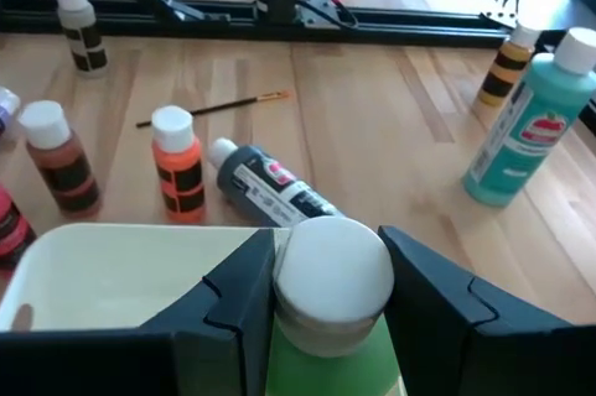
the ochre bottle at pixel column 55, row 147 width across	1.3 inches
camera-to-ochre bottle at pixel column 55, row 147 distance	10.8 inches
